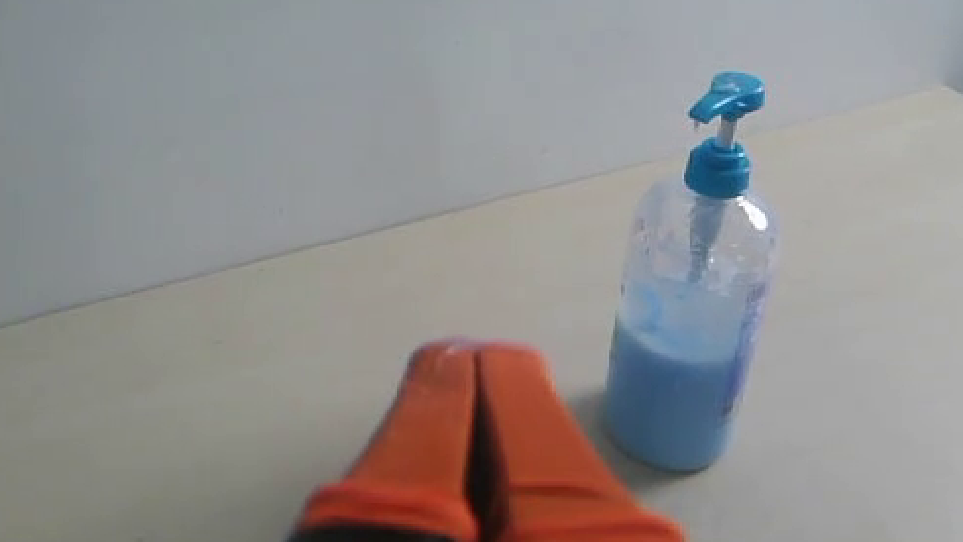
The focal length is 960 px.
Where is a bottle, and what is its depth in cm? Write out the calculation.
Position in the image: (694, 307)
Opposite edges: (625, 257), (770, 284)
Apparent size = √((770 - 625)² + (284 - 257)²) = 147 px
Real size ≈ 8.2 cm
Distance from the camera = focal length × real size / apparent size = 960 × 8.2 / 147 = 53.6 cm
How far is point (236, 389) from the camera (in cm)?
65.9
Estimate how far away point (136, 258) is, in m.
0.729
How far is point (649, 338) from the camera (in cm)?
57.0
